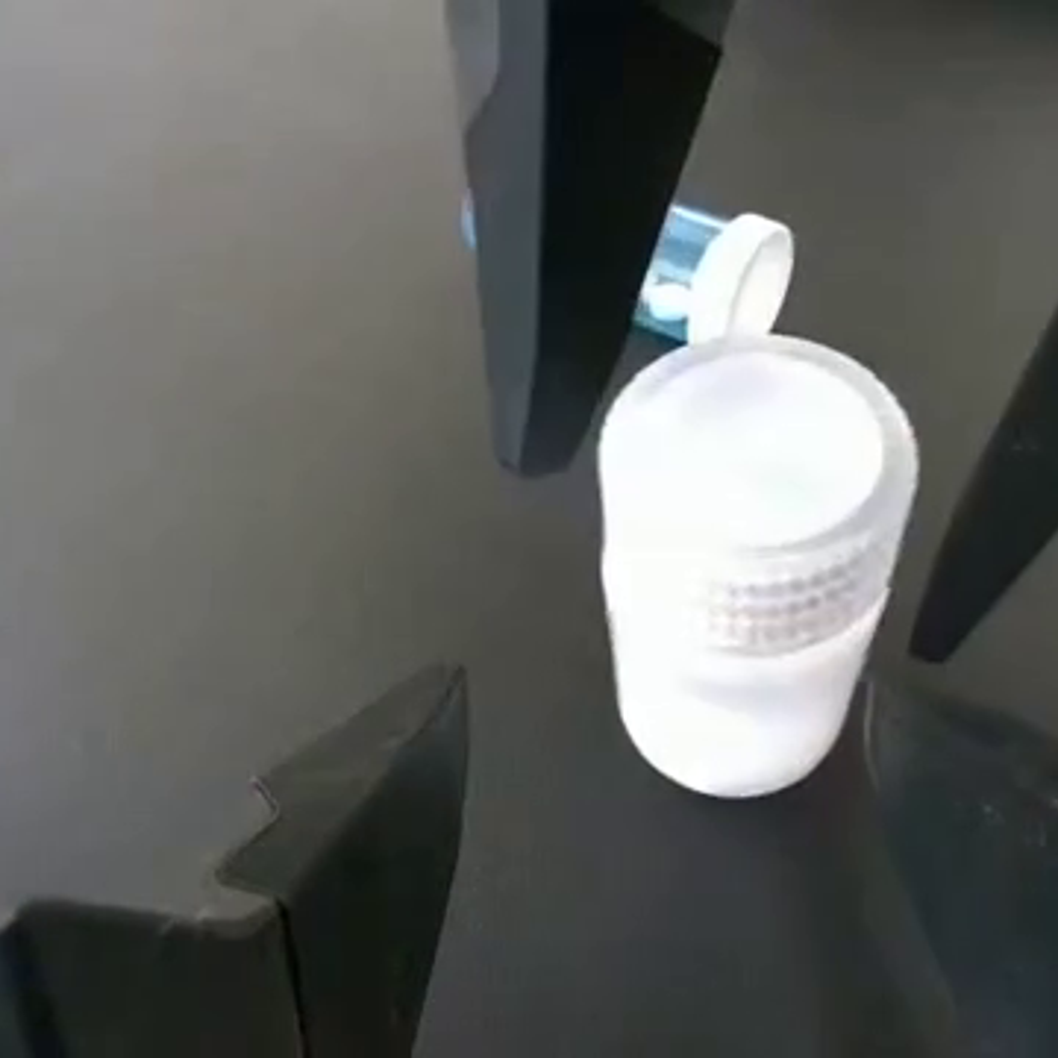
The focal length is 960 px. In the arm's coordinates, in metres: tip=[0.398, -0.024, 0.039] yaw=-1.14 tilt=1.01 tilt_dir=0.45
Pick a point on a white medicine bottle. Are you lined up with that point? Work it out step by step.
White medicine bottle: pixel (753, 559)
Going straight down, the gripper lands at: (671, 704)
Offset right in the image ≈ 0.006 m
Offset up in the image ≈ -0.001 m
Image right, in the arm's axes = (cos(yaw), sin(yaw)) = (cos(-1.14), sin(-1.14)) = (0.418, -0.909)
Image up, in the arm's axes = (-sin(yaw), cos(yaw)) = (0.909, 0.418)
Move = offset right * image right + offset up * image up = 0.006 * (0.418, -0.909) + (-0.001) * (0.909, 0.418) = (0.002, -0.006) m
New position = tip + move = (0.398, -0.024) + (0.002, -0.006) = (0.400, -0.030) m
Distance to move = sqrt(0.002^2 + (-0.006)^2) = 0.006 m
Lined up (within 0.02 m)? 0.006 < 0.02, so yes
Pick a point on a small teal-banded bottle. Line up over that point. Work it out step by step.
Small teal-banded bottle: pixel (709, 271)
Going straight down, the gripper lands at: (671, 704)
Offset right in the image ≈ 0.011 m
Offset up in the image ≈ 0.086 m
Image right, in the arm's axes = (cos(yaw), sin(yaw)) = (cos(-1.14), sin(-1.14)) = (0.418, -0.909)
Image up, in the arm's axes = (-sin(yaw), cos(yaw)) = (0.909, 0.418)
Move = offset right * image right + offset up * image up = 0.011 * (0.418, -0.909) + 0.086 * (0.909, 0.418) = (0.083, 0.026) m
New position = tip + move = (0.398, -0.024) + (0.083, 0.026) = (0.481, 0.002) m
Distance to move = sqrt(0.083^2 + 0.026^2) = 0.087 m
Lined up before moving (within 0.02 m)? 0.087 >= 0.02, so no
